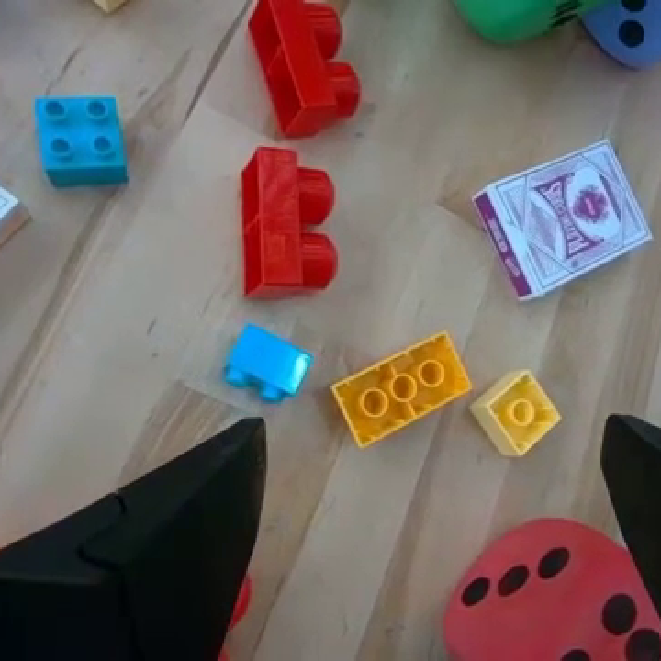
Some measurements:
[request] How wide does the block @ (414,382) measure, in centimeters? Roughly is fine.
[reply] 3 centimeters
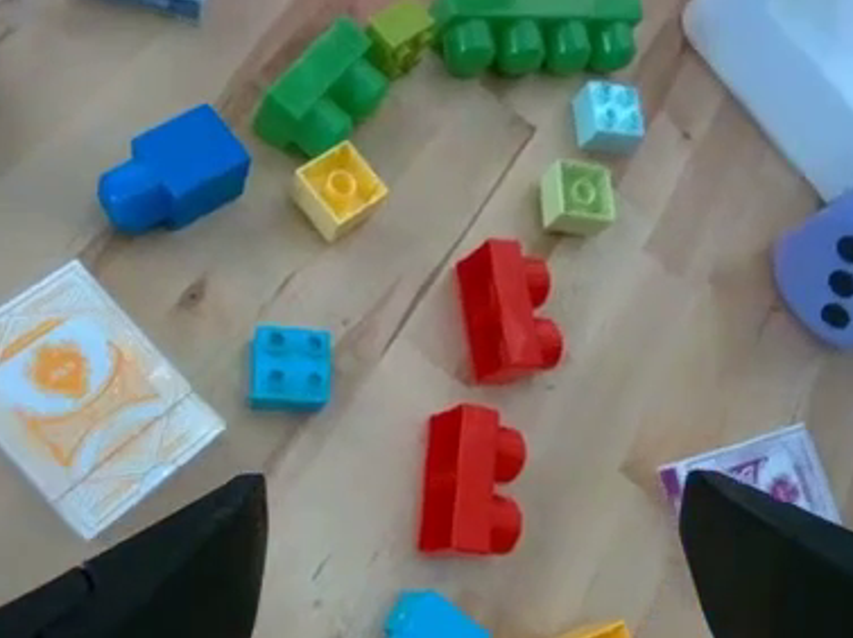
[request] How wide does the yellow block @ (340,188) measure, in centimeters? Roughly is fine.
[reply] 4 centimeters
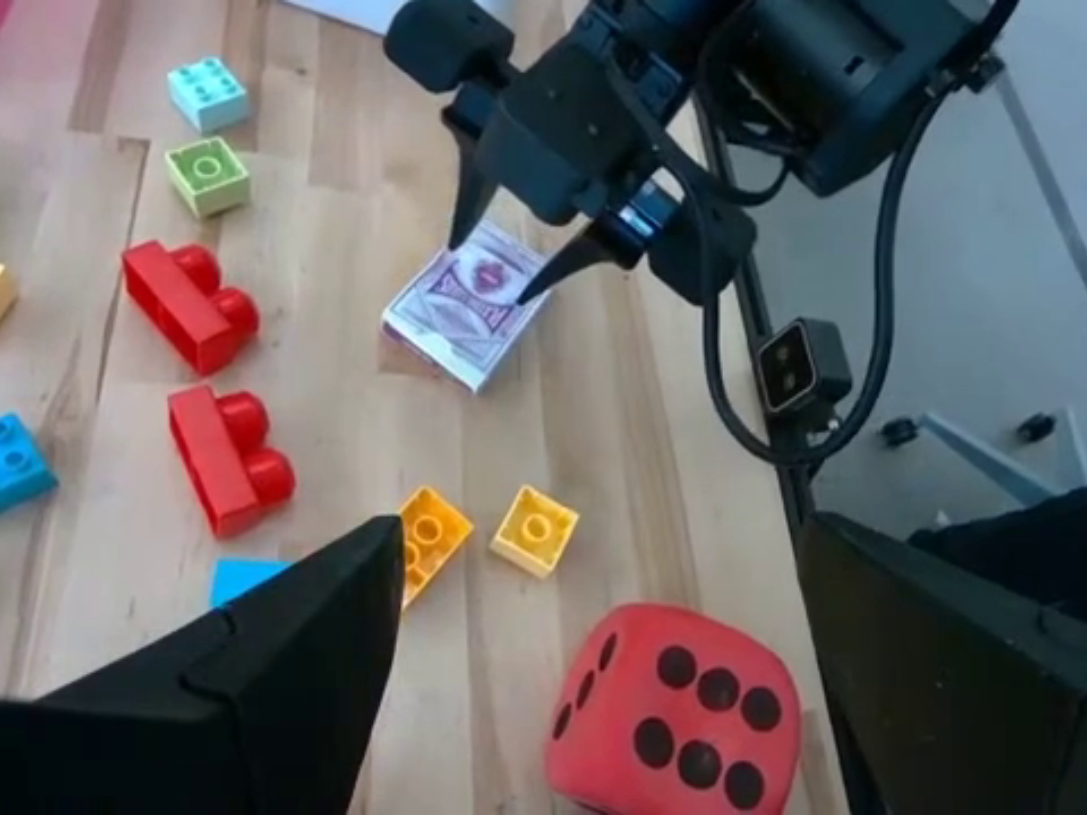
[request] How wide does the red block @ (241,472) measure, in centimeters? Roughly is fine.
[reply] 4 centimeters
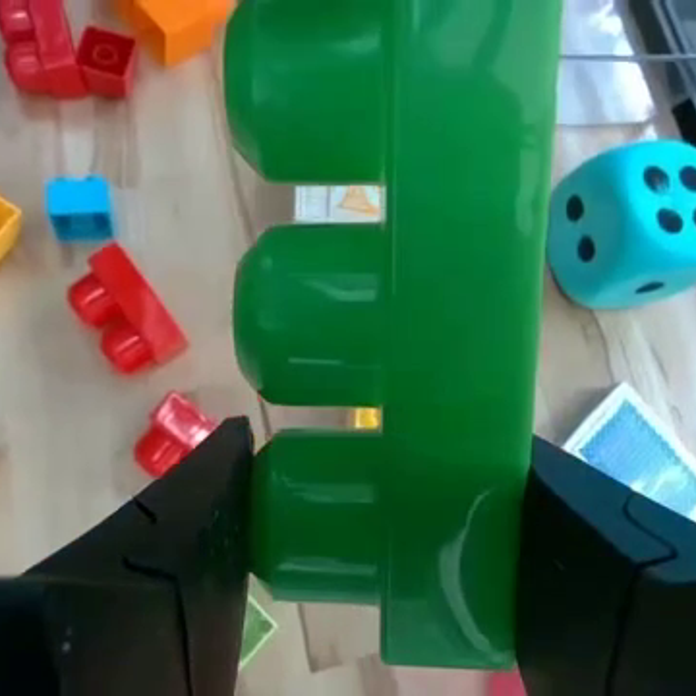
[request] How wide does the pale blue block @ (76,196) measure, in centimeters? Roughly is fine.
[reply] 3 centimeters
